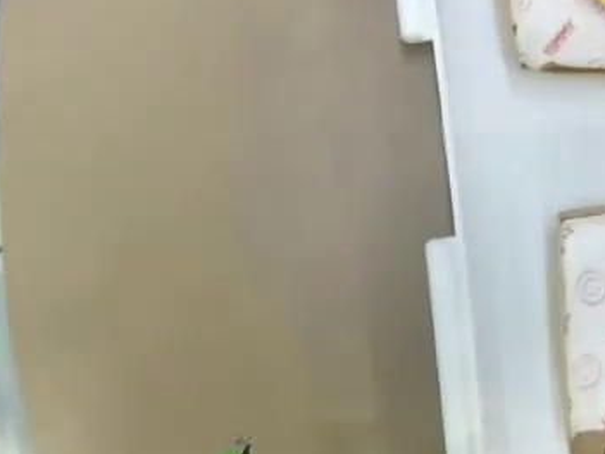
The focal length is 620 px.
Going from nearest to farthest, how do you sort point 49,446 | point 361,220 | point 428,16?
point 428,16 → point 361,220 → point 49,446

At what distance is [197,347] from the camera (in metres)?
0.339

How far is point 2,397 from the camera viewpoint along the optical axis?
1.670 feet

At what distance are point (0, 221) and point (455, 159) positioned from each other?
27.1 centimetres

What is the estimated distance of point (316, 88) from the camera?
0.327 meters

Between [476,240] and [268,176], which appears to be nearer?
[476,240]

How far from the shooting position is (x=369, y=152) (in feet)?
1.059

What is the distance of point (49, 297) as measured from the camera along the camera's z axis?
355mm

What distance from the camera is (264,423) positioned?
33.3 cm

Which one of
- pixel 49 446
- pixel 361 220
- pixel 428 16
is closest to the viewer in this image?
pixel 428 16

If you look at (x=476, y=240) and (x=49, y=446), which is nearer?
(x=476, y=240)

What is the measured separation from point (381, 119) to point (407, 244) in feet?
0.217

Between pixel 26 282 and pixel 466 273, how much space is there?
0.839 ft

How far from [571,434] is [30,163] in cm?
34.2

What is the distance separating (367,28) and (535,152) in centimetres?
11.0

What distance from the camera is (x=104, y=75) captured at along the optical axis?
0.348 m

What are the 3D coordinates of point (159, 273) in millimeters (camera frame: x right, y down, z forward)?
(-80, 25, 342)

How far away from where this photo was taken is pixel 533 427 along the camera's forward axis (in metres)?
0.301

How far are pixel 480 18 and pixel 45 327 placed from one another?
11.82 inches

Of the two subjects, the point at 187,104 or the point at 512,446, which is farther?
the point at 187,104

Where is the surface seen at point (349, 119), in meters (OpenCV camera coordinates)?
(0.023, -0.056, 0.325)

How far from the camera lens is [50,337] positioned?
0.355m

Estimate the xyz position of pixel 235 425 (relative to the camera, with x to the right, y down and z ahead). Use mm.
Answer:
(-39, 109, 336)
